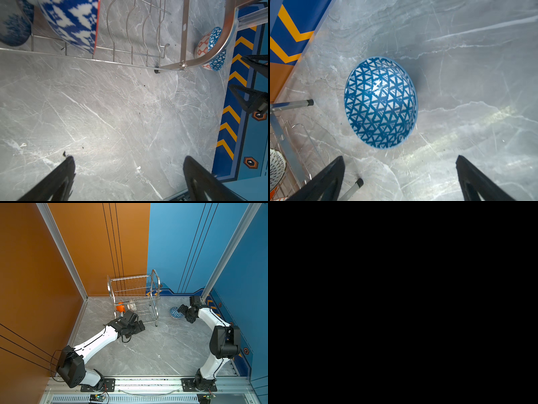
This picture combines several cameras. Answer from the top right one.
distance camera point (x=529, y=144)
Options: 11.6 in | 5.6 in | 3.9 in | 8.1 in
5.6 in
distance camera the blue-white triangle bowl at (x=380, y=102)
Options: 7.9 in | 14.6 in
7.9 in
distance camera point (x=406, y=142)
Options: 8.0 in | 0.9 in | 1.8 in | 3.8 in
8.0 in
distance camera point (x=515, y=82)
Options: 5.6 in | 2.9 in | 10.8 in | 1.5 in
5.6 in
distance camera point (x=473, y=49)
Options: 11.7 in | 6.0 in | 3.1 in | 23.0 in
6.0 in
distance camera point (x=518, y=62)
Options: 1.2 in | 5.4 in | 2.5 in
5.4 in
